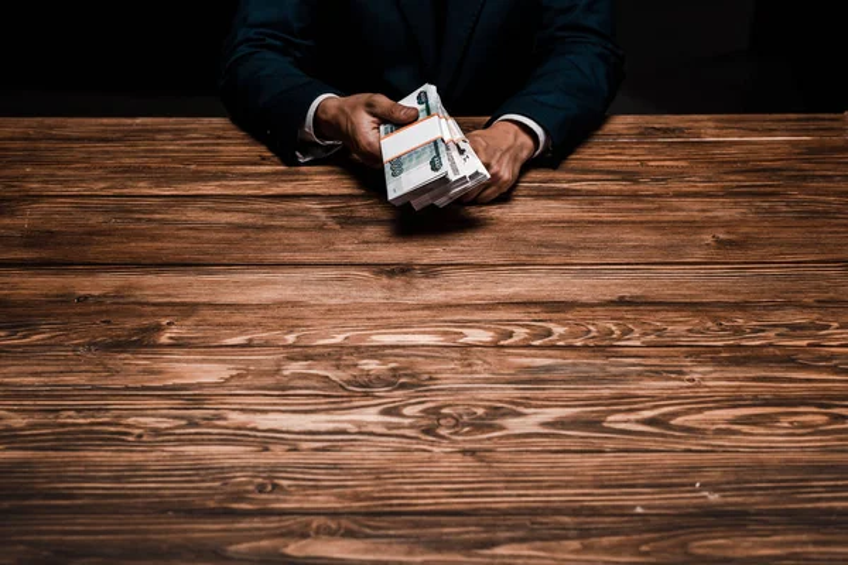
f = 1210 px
Given point (305, 435) and the folded money bundle at (428, 156), return the one farther from the camera.
=> the folded money bundle at (428, 156)
Say which is more distant from the camera: the white shirt cuff at (313, 140) or point (817, 447).
=> the white shirt cuff at (313, 140)
For this image, determine the depth of point (120, 149).
=> 139.3 centimeters
the depth at point (772, 396)?
=> 105.2 centimeters
The white shirt cuff at (313, 140) from the folded money bundle at (428, 156), distance?
=> 20.0 centimeters
